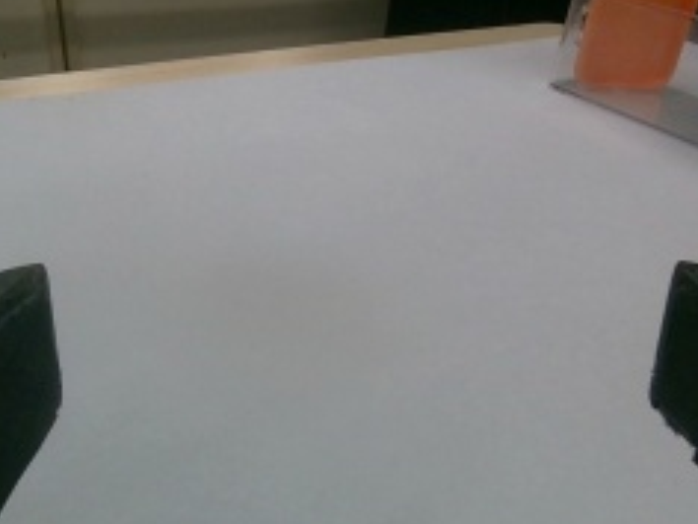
please estimate depth for point (4,356) 2.9 inches
From the viewpoint of this shot, is point (173,333) under 6 inches away? No
Please determine whether point (536,404) is closer to the camera than point (19,350). No
Is point (388,187) less than 31 inches away from where the picture was taken? Yes
Check whether the distance from the camera to point (344,13) is below 100 inches. Yes
Point (430,374) is how far from the camera? 8.8 inches
How far apart, point to point, are point (536,404) and point (430,374)? 1.4 inches
